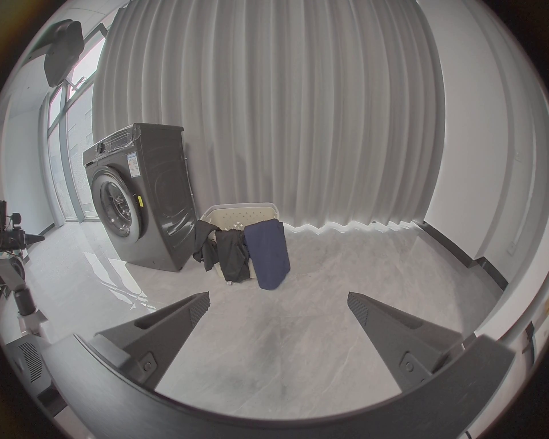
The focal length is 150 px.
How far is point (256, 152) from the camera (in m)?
1.01
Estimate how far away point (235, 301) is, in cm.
66.3
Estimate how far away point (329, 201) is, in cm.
115.7
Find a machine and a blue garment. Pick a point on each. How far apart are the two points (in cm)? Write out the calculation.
Machine: pixel (159, 186), depth ≈ 63.6 cm
Blue garment: pixel (266, 240), depth ≈ 63.1 cm
Gap in the image plane ≈ 60.9 cm
Depth gap = 63.6 - 63.1 = 0.5 cm
Total distance = √(gap in the image plane² + depth gap²) = √(60.9² + 0.5²) = 60.9 cm
